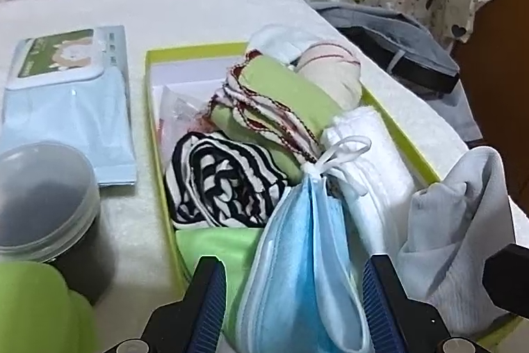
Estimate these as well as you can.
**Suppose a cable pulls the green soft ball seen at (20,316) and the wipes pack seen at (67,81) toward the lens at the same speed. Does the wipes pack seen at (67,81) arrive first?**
No.

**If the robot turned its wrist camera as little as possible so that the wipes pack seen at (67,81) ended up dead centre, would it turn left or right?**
Left.

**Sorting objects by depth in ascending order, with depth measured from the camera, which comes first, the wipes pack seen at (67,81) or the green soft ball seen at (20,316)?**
The green soft ball.

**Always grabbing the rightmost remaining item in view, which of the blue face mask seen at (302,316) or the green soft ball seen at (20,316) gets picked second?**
The green soft ball.

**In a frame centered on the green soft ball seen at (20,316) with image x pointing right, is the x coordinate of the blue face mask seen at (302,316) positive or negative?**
Positive.

